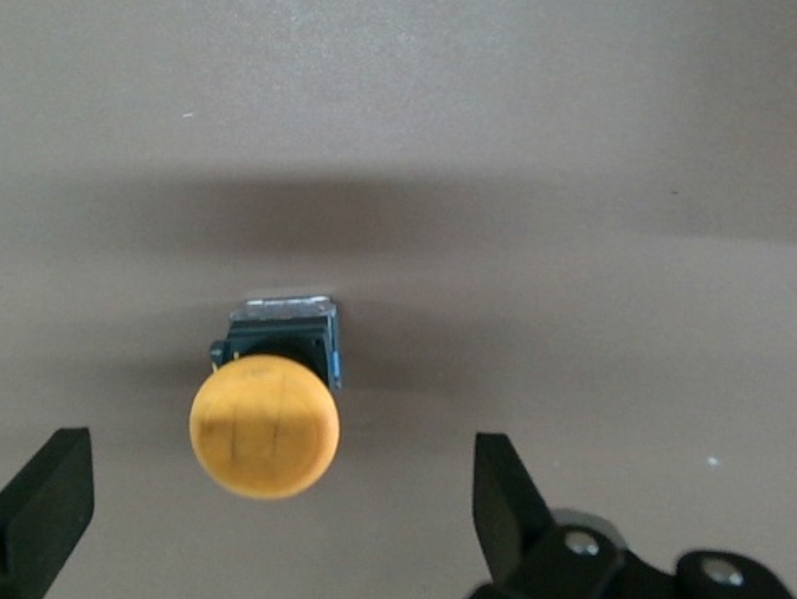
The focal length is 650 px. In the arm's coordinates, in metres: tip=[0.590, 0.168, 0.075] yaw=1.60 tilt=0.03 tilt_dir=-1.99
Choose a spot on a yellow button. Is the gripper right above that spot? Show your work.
Yellow button: pixel (263, 416)
Where the gripper would land: (289, 449)
Gap right in the image ~ -0.007 m
Gap up in the image ~ 0.009 m
Image right, in the arm's axes = (cos(yaw), sin(yaw)) = (cos(1.60), sin(1.60)) = (-0.029, 1.000)
Image up, in the arm's axes = (-sin(yaw), cos(yaw)) = (-1.000, -0.029)
Move = gap right * image right + gap up * image up = -0.007 * (-0.029, 1.000) + 0.009 * (-1.000, -0.029) = (-0.009, -0.007) m
New position = tip + move = (0.590, 0.168) + (-0.009, -0.007) = (0.581, 0.161) m
Length of the move = sqrt((-0.009)**2 + (-0.007)**2) = 0.011 m
Lined up (within 0.02 m)? 0.011 < 0.02, so yes
